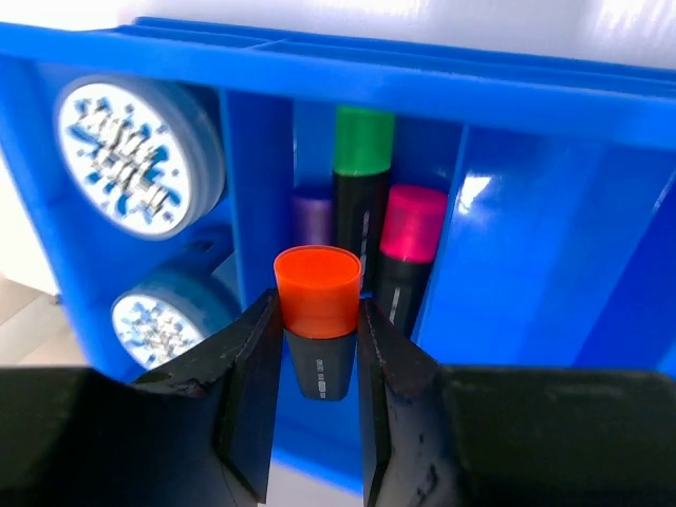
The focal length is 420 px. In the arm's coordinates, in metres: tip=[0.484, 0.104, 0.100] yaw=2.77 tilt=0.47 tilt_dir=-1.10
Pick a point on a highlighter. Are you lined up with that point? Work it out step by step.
Highlighter: at (318, 277)
Where the gripper would land: (371, 228)
Offset right in the picture ≈ 0.004 m
Offset up in the picture ≈ 0.020 m (measured parallel to the ground, though from here the point appears below the landing spot)
Picture right, in the arm's axes = (cos(yaw), sin(yaw)) = (cos(2.77), sin(2.77)) = (-0.932, 0.363)
Picture up, in the arm's axes = (-sin(yaw), cos(yaw)) = (-0.363, -0.932)
Move = offset right × picture right + offset up × picture up = 0.004 × (-0.932, 0.363) + 0.020 × (-0.363, -0.932) = (-0.011, -0.017) m
Target = tip + move = (0.484, 0.104) + (-0.011, -0.017) = (0.473, 0.087) m
Distance to move = √((-0.011)² + (-0.017)²) = 0.02025 m
Lined up (within 0.02 m)? 0.02025 ≥ 0.02, so no
